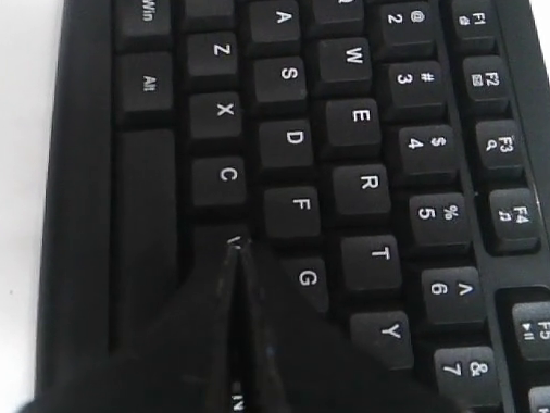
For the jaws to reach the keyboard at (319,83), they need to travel 24 millimetres right, 40 millimetres up and 50 millimetres forward.
